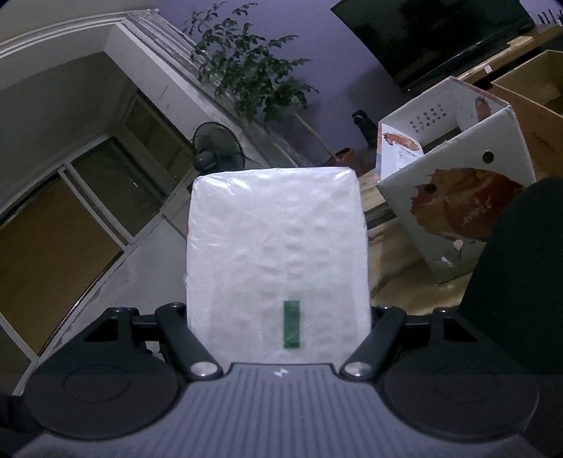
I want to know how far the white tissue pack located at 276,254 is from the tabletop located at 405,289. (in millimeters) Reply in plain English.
Straight-line distance, the white tissue pack located at 276,254 to the tabletop located at 405,289: 413 mm.
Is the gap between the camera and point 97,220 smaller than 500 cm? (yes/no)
Yes
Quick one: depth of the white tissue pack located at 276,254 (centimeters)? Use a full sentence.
The white tissue pack located at 276,254 lies at roughly 9.2 cm from the camera.
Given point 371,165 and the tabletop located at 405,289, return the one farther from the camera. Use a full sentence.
Between the tabletop located at 405,289 and point 371,165, the one that lies farther from the camera is point 371,165.
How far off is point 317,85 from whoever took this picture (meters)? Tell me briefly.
The camera is separated from point 317,85 by 1.623 m.
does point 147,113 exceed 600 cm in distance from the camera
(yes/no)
No
